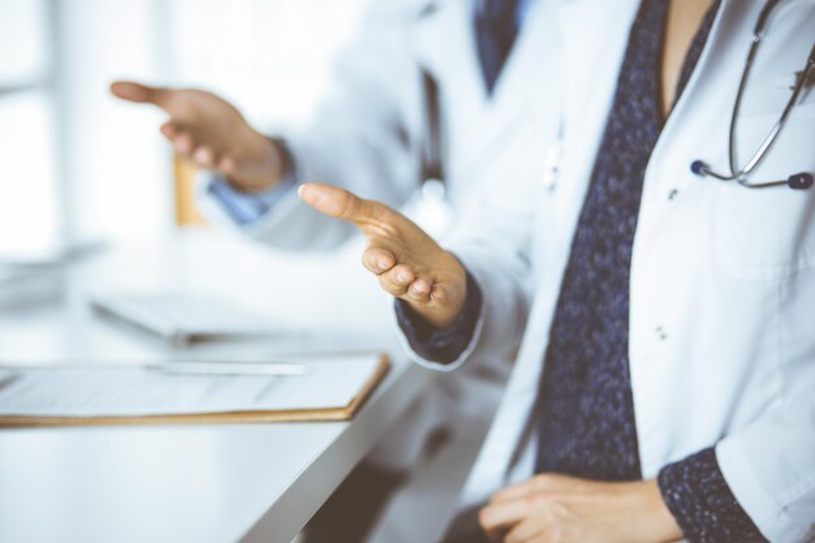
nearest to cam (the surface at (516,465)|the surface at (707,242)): the surface at (707,242)
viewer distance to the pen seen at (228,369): 1004 mm
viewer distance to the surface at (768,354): 962 mm
